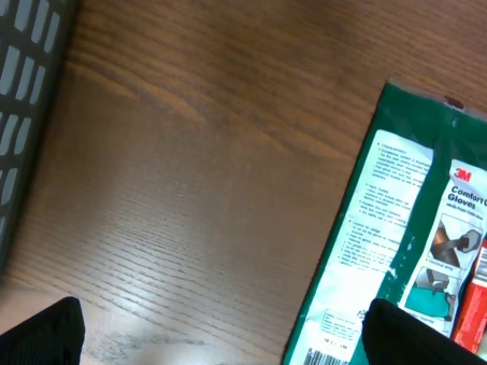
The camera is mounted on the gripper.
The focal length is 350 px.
Query: From the wrist camera's view, which side of the packet at pixel (431, 178) faces toward the gripper: right or left?
A) left
B) right
Result: A) left
Query: From the camera's view, if the gripper moved a little rightward, would the space between it and the packet at pixel (431, 178) get smaller or larger?
A) smaller
B) larger
Result: A) smaller
